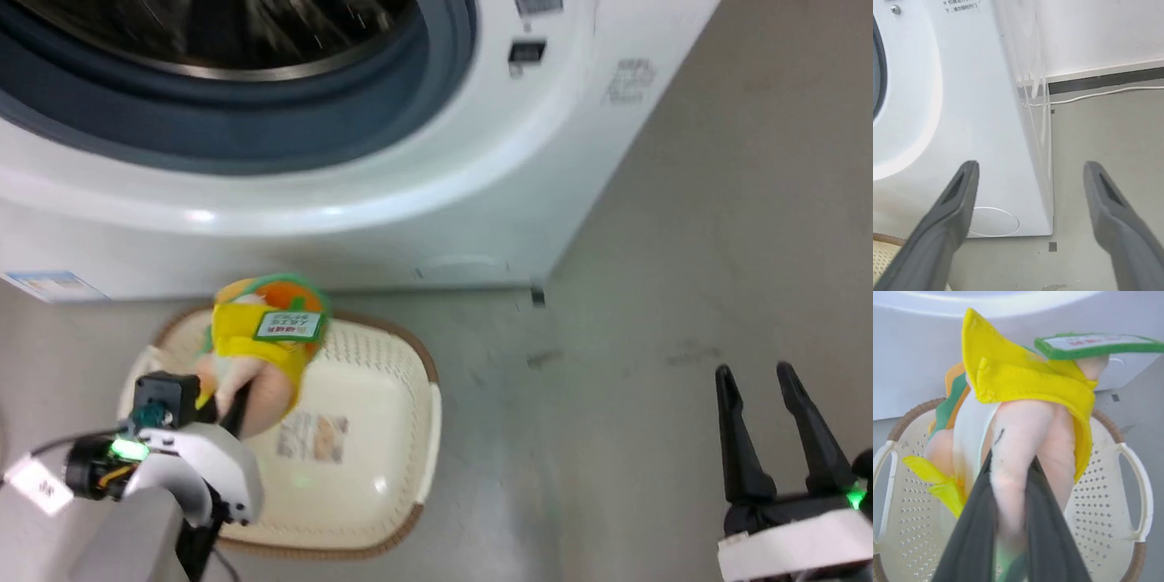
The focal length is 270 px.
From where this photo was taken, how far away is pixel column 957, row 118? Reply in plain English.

323 mm from the camera.

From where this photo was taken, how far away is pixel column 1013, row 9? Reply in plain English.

319 mm from the camera.

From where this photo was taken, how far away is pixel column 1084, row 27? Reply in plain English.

760 mm from the camera.

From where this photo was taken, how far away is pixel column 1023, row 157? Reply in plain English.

361 mm from the camera.

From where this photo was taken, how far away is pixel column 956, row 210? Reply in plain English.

84 mm from the camera.

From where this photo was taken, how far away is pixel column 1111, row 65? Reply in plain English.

830 mm from the camera.

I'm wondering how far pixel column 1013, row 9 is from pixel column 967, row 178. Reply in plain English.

About 282 mm.

